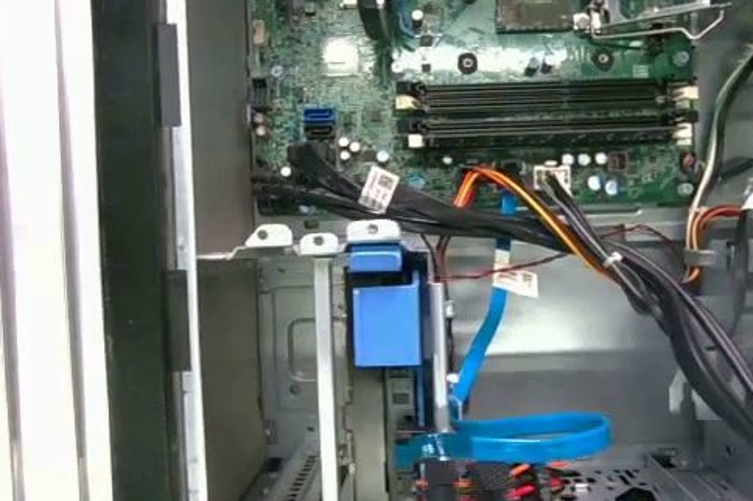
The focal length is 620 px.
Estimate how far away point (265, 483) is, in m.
0.321
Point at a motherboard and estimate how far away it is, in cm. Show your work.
Position in the image: (439, 31)
Opposite edges: (252, 39), (689, 39)
Size in pixels = 689 - 252 = 437 px
Actual size ≈ 24.1 cm
Depth = focal length · actual size / size in pixels = 620 · 24.1 / 437 = 34.2 cm
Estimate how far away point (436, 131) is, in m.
0.327
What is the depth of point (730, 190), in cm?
35.1
